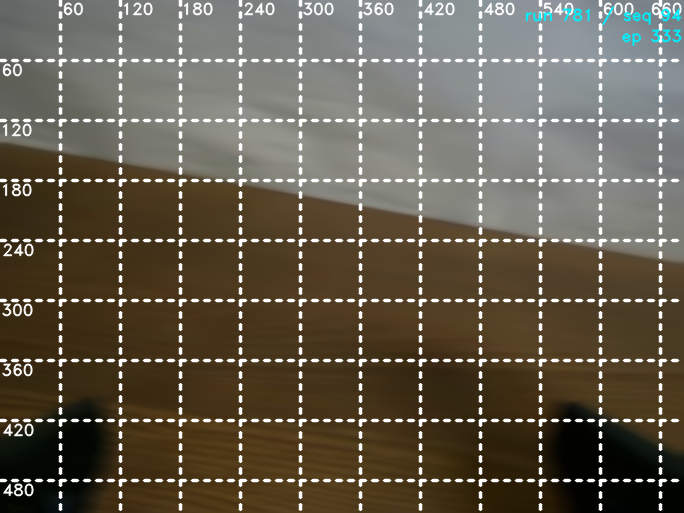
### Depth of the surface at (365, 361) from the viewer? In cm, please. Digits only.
38

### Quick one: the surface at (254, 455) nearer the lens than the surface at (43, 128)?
yes

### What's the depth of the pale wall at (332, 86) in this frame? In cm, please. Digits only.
57

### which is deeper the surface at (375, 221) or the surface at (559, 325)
surface at (375, 221)

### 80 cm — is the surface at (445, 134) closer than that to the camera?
yes

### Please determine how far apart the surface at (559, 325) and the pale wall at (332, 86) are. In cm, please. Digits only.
38

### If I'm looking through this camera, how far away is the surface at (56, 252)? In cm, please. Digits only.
41

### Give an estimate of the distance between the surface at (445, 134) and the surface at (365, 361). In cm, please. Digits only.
35

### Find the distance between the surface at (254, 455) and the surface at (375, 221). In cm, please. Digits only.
38

